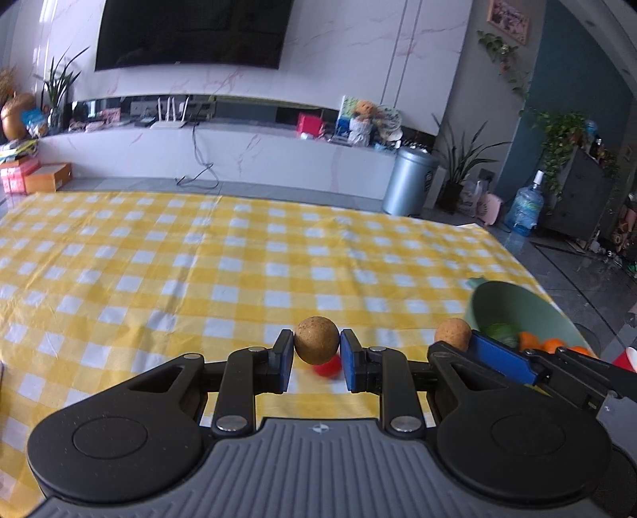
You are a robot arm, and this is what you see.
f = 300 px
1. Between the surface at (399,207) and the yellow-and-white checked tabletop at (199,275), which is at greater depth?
surface at (399,207)
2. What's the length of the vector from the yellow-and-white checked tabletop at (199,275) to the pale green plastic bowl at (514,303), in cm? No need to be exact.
41
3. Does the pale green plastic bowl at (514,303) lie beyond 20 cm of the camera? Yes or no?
yes
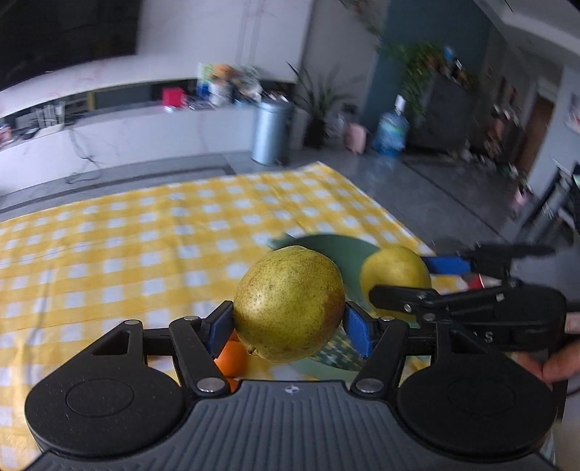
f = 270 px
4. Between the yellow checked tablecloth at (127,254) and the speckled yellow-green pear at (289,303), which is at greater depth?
yellow checked tablecloth
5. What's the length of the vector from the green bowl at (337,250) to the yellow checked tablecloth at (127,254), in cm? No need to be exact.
32
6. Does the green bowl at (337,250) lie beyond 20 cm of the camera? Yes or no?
yes
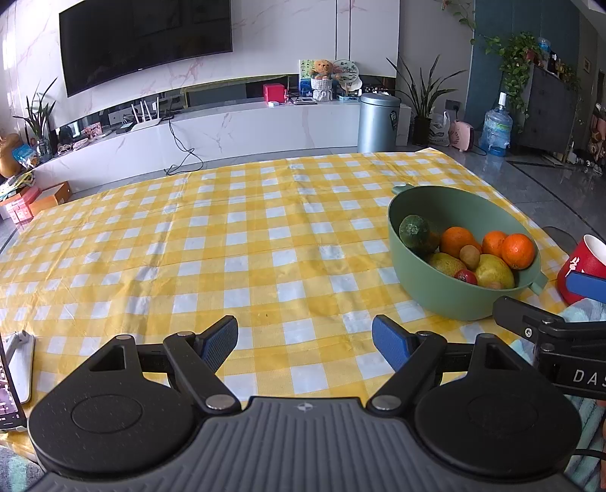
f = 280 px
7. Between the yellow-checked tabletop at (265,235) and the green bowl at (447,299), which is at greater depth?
yellow-checked tabletop
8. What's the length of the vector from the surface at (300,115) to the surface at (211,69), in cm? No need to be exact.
69
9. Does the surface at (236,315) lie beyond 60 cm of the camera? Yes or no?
no
